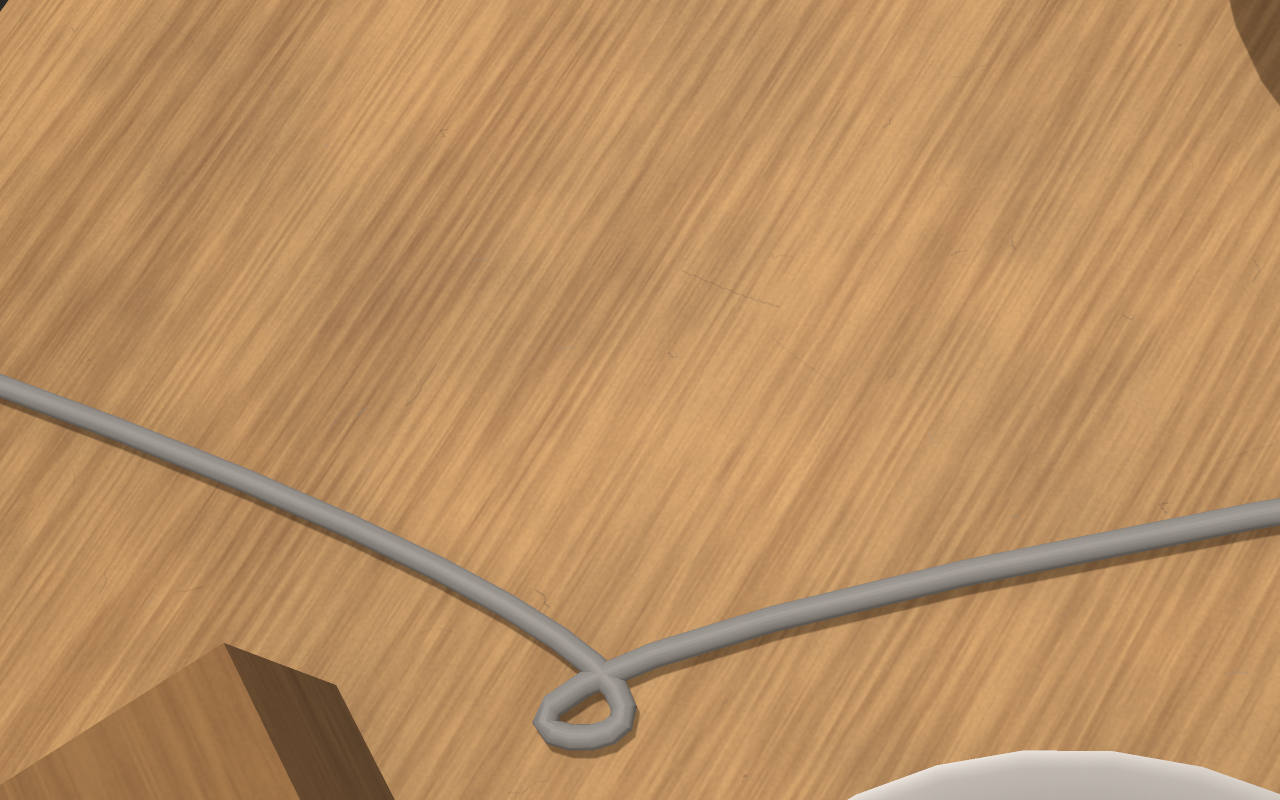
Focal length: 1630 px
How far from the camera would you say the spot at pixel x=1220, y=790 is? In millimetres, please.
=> 266 mm.
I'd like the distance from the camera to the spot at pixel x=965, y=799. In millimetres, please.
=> 274 mm.
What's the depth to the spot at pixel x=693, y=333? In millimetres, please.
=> 326 mm.
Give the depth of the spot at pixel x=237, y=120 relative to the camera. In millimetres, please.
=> 362 mm.
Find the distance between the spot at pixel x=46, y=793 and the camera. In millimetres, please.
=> 268 mm.
